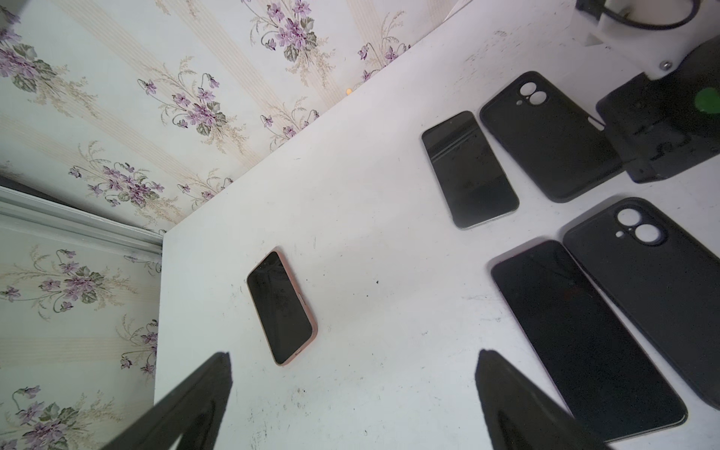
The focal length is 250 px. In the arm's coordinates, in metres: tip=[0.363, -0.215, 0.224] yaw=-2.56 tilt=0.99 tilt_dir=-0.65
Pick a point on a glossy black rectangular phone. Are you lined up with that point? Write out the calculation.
Glossy black rectangular phone: at (286, 319)
Spot straight below the gripper: (444, 354)
Error right in the picture ≈ -0.206 m
Error up in the picture ≈ 0.042 m
Picture right, in the arm's axes = (cos(yaw), sin(yaw)) = (cos(-2.56), sin(-2.56)) = (-0.836, -0.549)
Picture up, in the arm's axes = (-sin(yaw), cos(yaw)) = (0.549, -0.836)
Move = error right × picture right + error up × picture up = -0.206 × (-0.836, -0.549) + 0.042 × (0.549, -0.836) = (0.195, 0.078) m
Target = tip + move = (0.363, -0.215) + (0.195, 0.078) = (0.558, -0.137) m
Length of the move = √(0.195² + 0.078²) = 0.210 m
Lined up (within 0.02 m)? 0.210 ≥ 0.02, so no
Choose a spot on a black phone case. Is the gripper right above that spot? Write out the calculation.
Black phone case: at (563, 152)
Spot straight below the gripper: (444, 354)
Error right in the picture ≈ 0.157 m
Error up in the picture ≈ 0.185 m
Picture right, in the arm's axes = (cos(yaw), sin(yaw)) = (cos(-2.56), sin(-2.56)) = (-0.836, -0.549)
Picture up, in the arm's axes = (-sin(yaw), cos(yaw)) = (0.549, -0.836)
Move = error right × picture right + error up × picture up = 0.157 × (-0.836, -0.549) + 0.185 × (0.549, -0.836) = (-0.030, -0.241) m
Target = tip + move = (0.363, -0.215) + (-0.030, -0.241) = (0.333, -0.456) m
Length of the move = √((-0.030)² + (-0.241)²) = 0.243 m
Lined up (within 0.02 m)? 0.243 ≥ 0.02, so no
